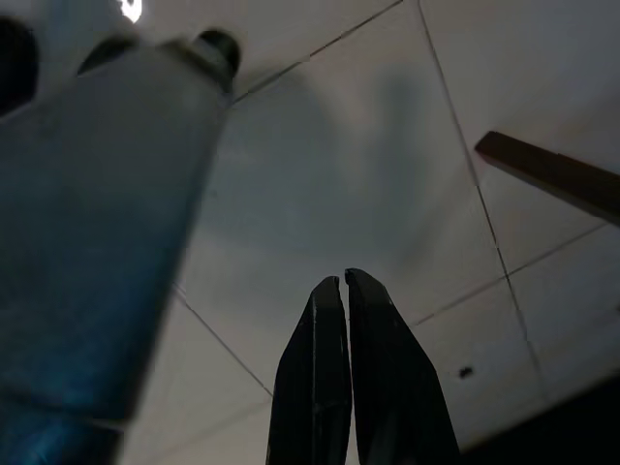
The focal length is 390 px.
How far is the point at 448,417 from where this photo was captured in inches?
2.68

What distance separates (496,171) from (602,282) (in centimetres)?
39.5

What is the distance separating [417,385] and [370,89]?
0.593 metres

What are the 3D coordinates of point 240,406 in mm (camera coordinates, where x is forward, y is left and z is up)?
(840, 151, -381)

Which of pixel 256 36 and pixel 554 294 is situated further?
pixel 554 294

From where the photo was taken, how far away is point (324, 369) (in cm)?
7.2

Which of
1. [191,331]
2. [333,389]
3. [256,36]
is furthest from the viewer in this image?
[191,331]

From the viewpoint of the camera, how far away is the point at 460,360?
2.856 feet

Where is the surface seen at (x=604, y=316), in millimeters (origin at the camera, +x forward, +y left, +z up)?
(908, -680, -203)

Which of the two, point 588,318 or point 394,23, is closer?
point 394,23

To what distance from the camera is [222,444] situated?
2.803 ft

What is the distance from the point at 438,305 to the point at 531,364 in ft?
0.966

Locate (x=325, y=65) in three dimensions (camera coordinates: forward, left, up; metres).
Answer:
(0.578, -0.022, 0.241)

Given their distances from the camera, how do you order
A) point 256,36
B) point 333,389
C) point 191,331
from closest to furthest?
point 333,389 → point 256,36 → point 191,331

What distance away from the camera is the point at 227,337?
0.760 m

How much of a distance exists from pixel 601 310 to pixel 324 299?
1.063 meters

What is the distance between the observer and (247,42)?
54.6cm

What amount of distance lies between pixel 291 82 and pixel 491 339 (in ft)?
2.280

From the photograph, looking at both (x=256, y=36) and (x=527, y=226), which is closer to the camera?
(x=256, y=36)

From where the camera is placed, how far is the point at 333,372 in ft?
0.233

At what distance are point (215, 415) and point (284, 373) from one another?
2.851 feet

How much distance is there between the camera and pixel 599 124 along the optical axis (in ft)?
2.611

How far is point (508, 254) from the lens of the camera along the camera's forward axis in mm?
823
